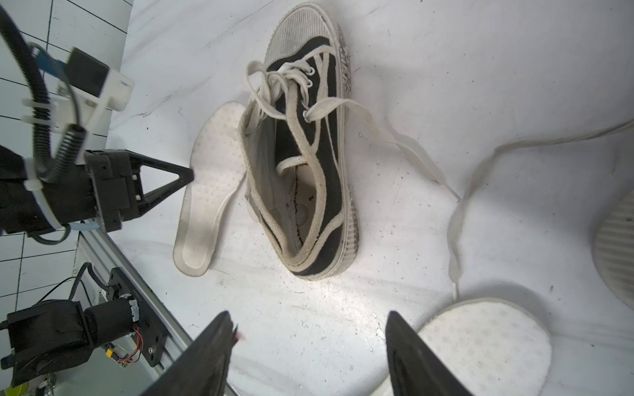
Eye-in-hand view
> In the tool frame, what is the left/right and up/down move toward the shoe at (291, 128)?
Left 1.2 centimetres and up 5.9 centimetres
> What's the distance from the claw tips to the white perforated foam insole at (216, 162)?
About 26.0 centimetres
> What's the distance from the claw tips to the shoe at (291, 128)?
About 11.0 centimetres
